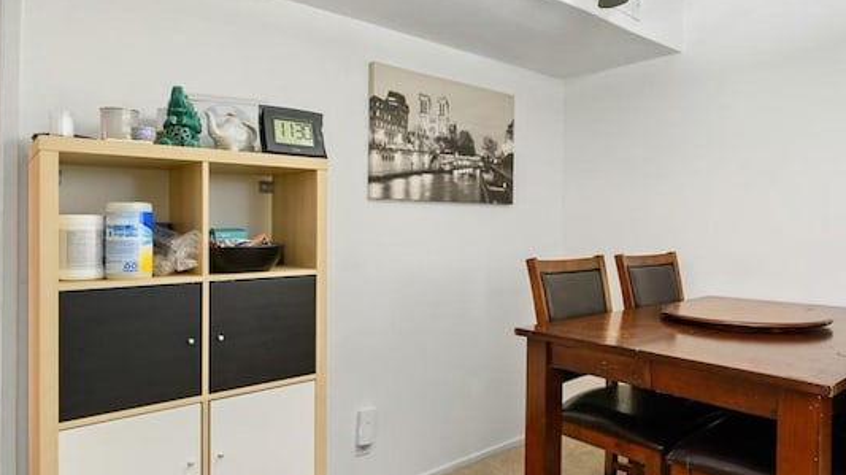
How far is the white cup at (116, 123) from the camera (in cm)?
154.0
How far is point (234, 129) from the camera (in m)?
1.73
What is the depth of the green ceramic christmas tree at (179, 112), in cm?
160.4
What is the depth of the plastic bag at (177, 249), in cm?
160.9
